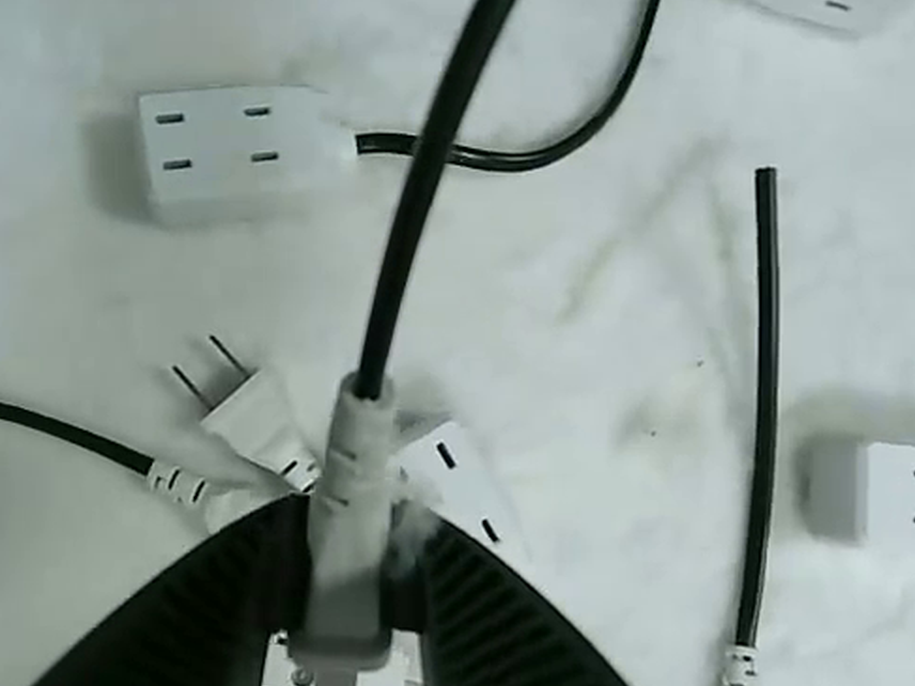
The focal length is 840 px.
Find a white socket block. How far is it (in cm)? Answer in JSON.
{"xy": [461, 478], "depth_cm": 20.7}
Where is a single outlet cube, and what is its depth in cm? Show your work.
Position in the image: (893, 489)
Opposite edges: (880, 545), (891, 442)
Size in the image = √((891 − 880)² + (545 − 442)²) = 104 px
True size ≈ 2.6 cm
Depth = focal length × true size ÷ size in the image = 840 × 2.6 ÷ 104 = 21.0 cm
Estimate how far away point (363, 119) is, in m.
0.235
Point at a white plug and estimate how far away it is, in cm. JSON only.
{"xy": [356, 457], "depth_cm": 11.9}
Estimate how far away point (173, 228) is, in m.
0.225
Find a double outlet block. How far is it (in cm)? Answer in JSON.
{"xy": [239, 151], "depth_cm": 22.4}
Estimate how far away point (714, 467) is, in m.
0.235
